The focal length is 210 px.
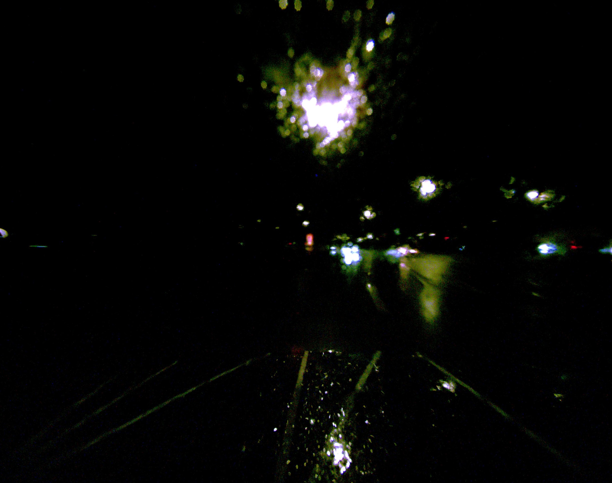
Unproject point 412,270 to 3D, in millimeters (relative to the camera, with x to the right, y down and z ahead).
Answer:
(6215, 1556, 12692)

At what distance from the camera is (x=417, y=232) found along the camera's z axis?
35.7 m

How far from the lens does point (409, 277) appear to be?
10093 mm

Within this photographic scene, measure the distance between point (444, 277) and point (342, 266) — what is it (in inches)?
246

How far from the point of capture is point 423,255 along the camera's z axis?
87.4 ft

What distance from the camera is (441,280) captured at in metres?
9.32

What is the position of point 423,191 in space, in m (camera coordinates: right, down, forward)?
(18.78, -8.43, 34.68)

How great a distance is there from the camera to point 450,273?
11.1m

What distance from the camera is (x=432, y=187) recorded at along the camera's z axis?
33.5m

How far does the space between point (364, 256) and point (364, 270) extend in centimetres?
1406

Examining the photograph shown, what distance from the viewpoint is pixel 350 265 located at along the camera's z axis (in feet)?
51.3

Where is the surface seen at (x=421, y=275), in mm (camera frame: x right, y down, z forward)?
(5789, 1600, 10891)

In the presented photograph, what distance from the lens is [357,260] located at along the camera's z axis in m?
21.0

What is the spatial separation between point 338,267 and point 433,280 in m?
6.13

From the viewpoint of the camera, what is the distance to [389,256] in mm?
25640
